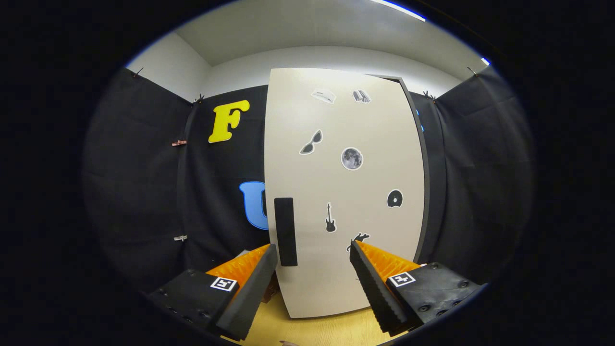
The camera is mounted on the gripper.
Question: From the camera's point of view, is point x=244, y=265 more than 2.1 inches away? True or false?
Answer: True

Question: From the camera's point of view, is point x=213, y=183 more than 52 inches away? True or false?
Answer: False

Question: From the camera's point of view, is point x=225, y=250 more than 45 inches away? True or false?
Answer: False

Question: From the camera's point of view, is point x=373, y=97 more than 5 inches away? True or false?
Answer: True

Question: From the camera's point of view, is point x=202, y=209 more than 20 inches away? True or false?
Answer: True

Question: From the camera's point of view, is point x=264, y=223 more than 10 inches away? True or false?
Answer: True

